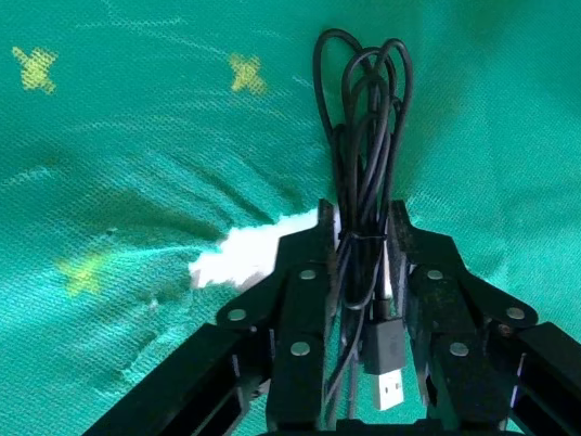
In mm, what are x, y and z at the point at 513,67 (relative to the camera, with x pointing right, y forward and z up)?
(87, 176, 59)

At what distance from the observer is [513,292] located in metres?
0.181

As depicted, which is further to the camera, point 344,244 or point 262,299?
point 344,244

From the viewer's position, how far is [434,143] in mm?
172

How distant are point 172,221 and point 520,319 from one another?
10.8 cm

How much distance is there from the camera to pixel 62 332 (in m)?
0.154

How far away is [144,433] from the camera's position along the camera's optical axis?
76 millimetres

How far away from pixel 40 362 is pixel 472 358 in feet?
0.432

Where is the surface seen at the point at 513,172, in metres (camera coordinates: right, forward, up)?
(0.087, 0.178, 0.018)

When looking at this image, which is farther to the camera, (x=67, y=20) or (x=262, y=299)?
(x=67, y=20)

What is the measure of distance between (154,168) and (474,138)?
116 mm

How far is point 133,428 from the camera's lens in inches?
3.03

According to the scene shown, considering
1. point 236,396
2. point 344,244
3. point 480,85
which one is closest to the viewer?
point 236,396

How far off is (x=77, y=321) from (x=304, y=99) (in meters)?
0.103

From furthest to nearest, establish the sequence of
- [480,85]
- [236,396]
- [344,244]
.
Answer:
[480,85] → [344,244] → [236,396]

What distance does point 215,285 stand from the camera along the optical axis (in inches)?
6.33

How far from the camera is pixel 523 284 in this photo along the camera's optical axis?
181 mm

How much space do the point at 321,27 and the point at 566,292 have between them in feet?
0.469

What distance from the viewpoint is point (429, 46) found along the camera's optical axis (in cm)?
16.9

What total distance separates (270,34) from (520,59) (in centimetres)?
9.8

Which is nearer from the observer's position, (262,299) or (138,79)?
(262,299)

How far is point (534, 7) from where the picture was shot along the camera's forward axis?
0.176 metres

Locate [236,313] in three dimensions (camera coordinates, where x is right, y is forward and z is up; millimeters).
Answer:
(-11, 104, -21)
